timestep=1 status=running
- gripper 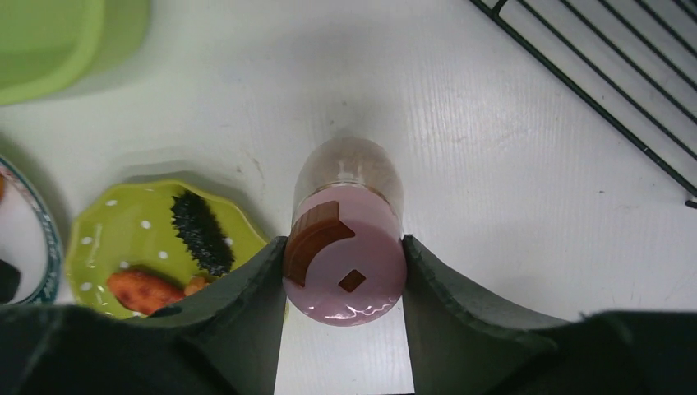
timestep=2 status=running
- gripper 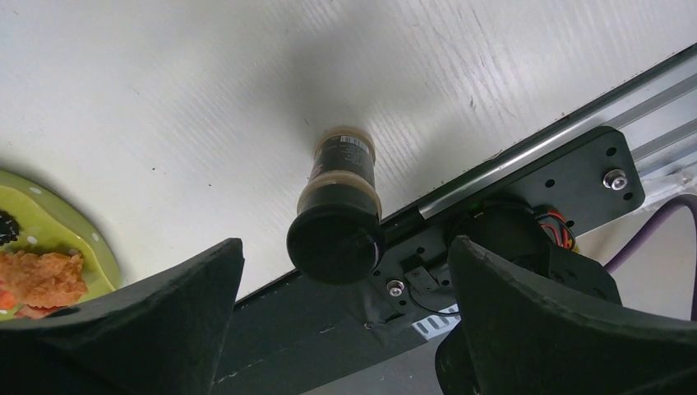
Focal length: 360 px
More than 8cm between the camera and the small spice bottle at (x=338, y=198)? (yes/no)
yes
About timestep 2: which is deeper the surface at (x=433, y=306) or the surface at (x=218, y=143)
the surface at (x=433, y=306)
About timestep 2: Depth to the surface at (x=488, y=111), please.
21.9cm
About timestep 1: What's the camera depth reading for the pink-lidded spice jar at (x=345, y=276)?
12.0cm
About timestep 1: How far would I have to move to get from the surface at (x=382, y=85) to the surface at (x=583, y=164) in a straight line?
16.4cm
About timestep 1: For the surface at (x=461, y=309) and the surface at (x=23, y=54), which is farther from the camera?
the surface at (x=23, y=54)
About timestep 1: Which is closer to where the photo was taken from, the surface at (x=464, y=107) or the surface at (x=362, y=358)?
the surface at (x=464, y=107)
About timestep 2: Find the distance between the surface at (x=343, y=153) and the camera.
19.0cm
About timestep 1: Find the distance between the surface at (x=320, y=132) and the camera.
27.7cm
